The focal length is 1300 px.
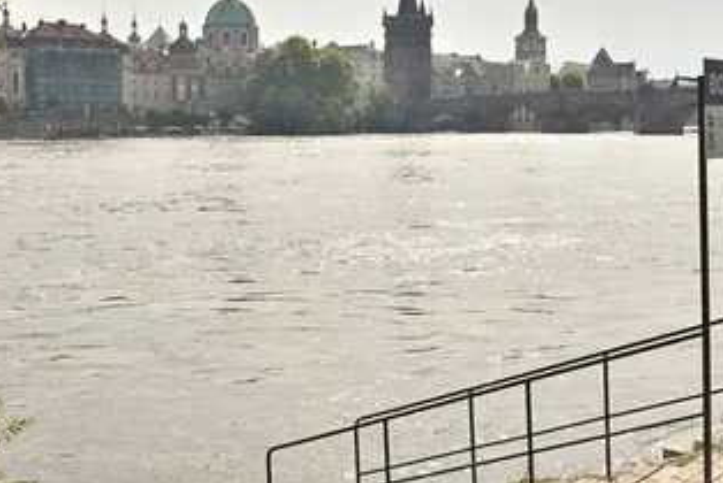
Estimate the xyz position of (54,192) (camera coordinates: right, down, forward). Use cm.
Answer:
(-1608, -259, 6814)

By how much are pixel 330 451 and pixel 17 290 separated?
1794 centimetres

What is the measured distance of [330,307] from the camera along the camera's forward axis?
28289mm

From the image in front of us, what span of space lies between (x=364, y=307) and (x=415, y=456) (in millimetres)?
13254

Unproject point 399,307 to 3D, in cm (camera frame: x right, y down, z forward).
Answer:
(82, 141, 2797)

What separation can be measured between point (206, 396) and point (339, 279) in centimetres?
1442

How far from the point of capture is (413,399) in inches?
721

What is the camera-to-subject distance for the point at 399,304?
28330 mm

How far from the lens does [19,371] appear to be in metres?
21.3

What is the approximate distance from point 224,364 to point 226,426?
183 inches

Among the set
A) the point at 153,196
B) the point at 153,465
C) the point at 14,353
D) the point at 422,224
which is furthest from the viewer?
the point at 153,196

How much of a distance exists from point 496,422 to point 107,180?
64.8 meters

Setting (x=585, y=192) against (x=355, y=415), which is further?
(x=585, y=192)

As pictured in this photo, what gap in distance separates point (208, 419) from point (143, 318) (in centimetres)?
998

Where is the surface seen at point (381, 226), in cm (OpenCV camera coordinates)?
(73, -56, 4862)

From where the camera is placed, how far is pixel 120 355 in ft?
74.2

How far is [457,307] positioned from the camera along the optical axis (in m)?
27.7

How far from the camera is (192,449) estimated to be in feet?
51.8

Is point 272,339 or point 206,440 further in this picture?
point 272,339

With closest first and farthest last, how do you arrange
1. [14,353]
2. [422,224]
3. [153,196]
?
1. [14,353]
2. [422,224]
3. [153,196]

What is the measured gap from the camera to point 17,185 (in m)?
73.4

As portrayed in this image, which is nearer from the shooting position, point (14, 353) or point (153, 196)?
point (14, 353)

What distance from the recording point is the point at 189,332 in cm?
2507
